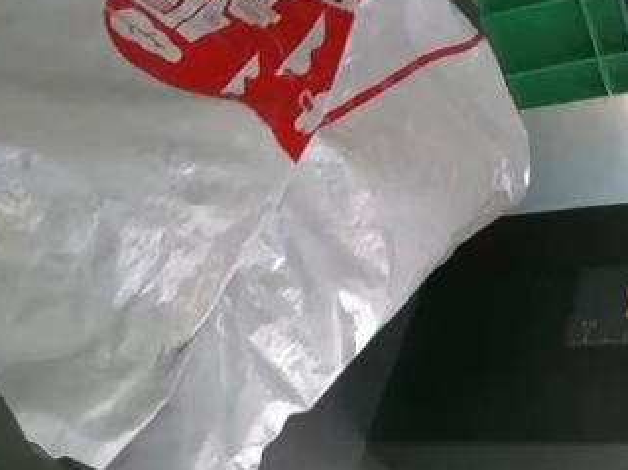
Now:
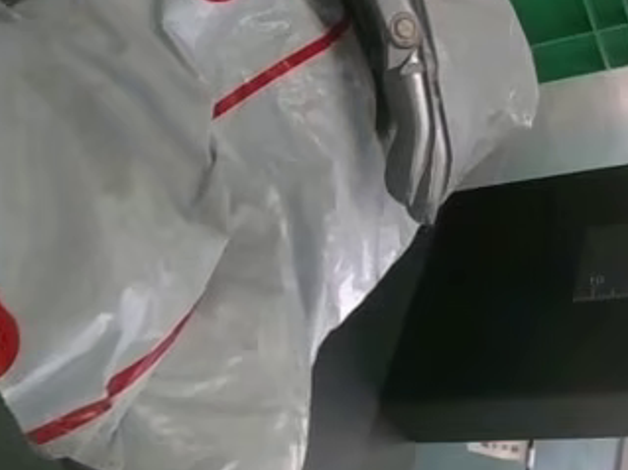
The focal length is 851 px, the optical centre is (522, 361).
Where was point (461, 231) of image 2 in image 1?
[451, 274]
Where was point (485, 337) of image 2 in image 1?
[475, 378]
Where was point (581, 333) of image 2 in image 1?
[572, 379]
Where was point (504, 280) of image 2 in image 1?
[497, 319]
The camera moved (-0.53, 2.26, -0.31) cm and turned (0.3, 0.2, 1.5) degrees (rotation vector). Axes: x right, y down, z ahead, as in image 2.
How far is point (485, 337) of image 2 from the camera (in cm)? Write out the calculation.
In image 1: (475, 378)
Lens distortion: small
Corrected for the turn = (475, 378) rotated by (-0.3, -0.2, -1.5) degrees = (473, 384)
Parallax in y = 384 − 337 = 47 px
Pixels from centre = 384 − 361 = 23 px
Depth = (focal length × move down − pixels from centre × move ahead) / parallax = (851 × 2.26 − 23 × (-0.31)) / 47 = (1923.26 − (-7.13)) / 47 = 1930.39 / 47 = 41.1 cm
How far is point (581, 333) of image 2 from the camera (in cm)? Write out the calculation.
In image 1: (572, 379)
Lens distortion: small
Corrected for the turn = (572, 379) rotated by (-0.3, -0.2, -1.5) degrees = (570, 382)
Parallax in y = 382 − 333 = 49 px
Pixels from centre = 382 − 361 = 21 px
Depth = (focal length × move down − pixels from centre × move ahead) / parallax = (851 × 2.26 − 21 × (-0.31)) / 49 = (1923.26 − (-6.51)) / 49 = 1929.77 / 49 = 39.4 cm
